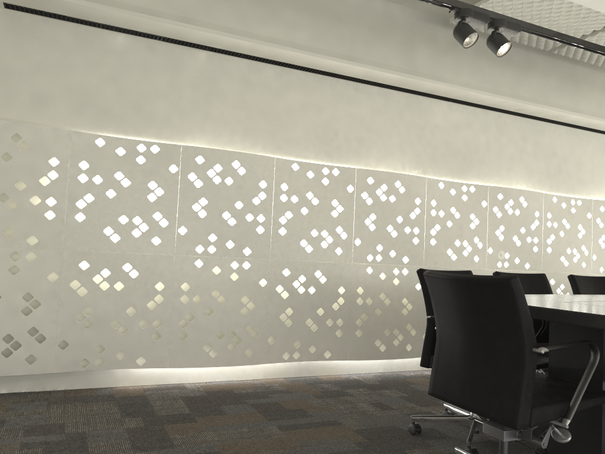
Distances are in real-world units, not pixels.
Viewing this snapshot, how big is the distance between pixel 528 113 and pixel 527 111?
70 millimetres

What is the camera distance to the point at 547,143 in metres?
4.45

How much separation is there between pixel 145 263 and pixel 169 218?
0.95 ft

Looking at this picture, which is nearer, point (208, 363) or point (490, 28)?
point (490, 28)

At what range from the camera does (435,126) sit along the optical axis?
13.0 ft

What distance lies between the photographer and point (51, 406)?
2.54 m

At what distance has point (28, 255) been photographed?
2.80 meters

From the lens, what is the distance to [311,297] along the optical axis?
3410 mm

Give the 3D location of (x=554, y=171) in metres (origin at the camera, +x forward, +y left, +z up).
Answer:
(4.47, -2.15, 0.48)

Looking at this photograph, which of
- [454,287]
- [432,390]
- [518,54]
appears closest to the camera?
[454,287]

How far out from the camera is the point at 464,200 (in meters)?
4.06

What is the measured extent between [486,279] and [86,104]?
2.39m

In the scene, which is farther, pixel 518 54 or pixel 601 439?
pixel 518 54

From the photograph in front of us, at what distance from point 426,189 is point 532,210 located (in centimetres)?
105

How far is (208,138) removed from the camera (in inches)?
127

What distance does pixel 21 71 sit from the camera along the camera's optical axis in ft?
9.23

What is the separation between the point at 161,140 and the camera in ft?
10.2

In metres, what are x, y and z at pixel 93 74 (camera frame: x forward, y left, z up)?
(2.96, 1.18, 0.86)

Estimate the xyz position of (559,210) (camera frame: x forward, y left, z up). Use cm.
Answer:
(442, -217, 14)

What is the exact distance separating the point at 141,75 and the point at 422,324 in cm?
251

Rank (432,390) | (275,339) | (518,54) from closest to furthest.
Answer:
(432,390) → (275,339) → (518,54)

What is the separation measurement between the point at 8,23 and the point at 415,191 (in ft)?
8.87
